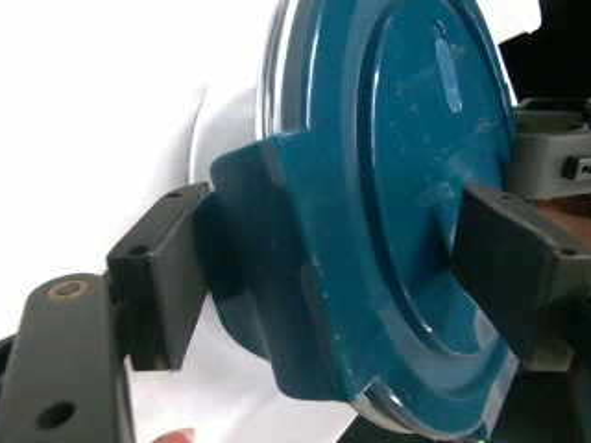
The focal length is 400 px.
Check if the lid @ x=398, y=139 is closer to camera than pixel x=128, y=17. yes
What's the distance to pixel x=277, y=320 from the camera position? 8.4 centimetres
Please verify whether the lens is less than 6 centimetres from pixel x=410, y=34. no
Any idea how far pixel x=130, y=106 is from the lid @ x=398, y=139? 8.9 centimetres
